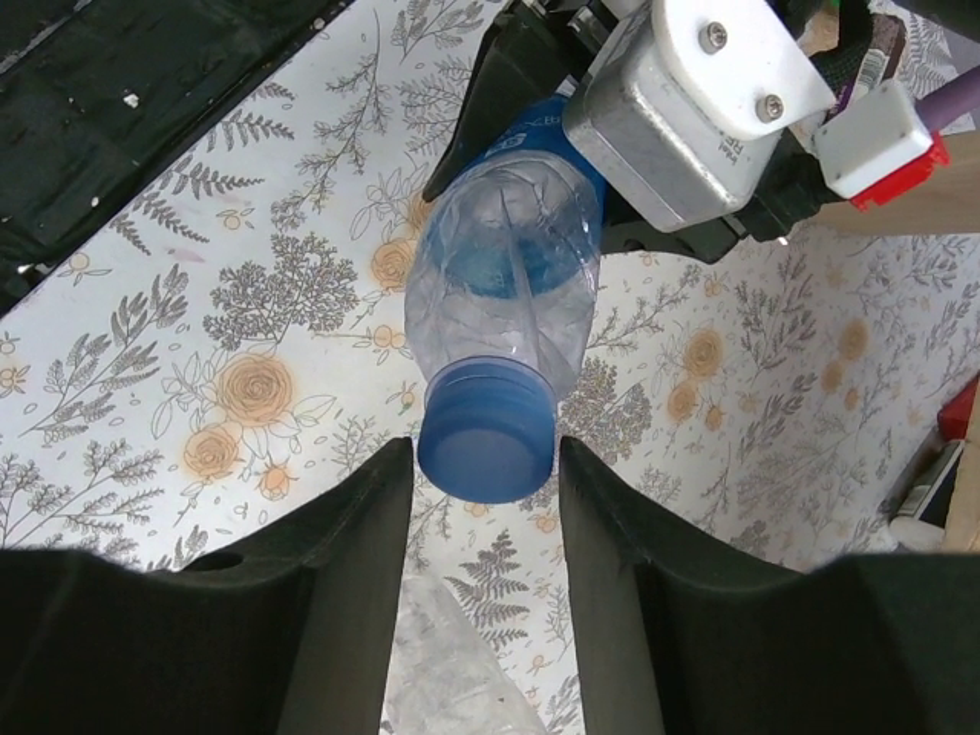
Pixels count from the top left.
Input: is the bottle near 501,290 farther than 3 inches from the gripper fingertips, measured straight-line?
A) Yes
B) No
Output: B)
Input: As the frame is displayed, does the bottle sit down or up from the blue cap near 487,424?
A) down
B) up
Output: B)
